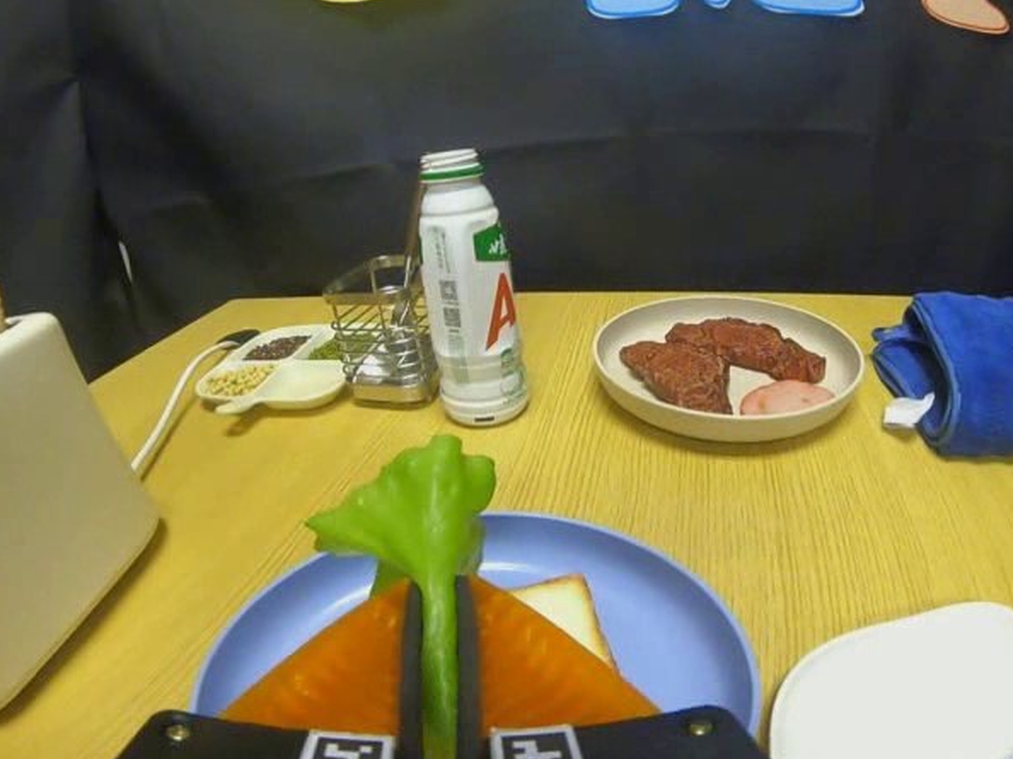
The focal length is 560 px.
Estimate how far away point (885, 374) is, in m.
0.33
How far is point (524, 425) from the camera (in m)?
0.38
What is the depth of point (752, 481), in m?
0.28
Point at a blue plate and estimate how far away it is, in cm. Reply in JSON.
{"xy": [674, 623], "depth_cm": 18.0}
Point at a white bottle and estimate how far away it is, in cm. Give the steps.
Pixel: (471, 301)
Opposite edges: (426, 295), (511, 281)
Size in the image = sqrt((511 - 426)^2 + (295 - 281)^2) = 86 px
Real size: about 5.5 cm
Depth = focal length * real size / size in the image = 560 * 5.5 / 86 = 35.8 cm
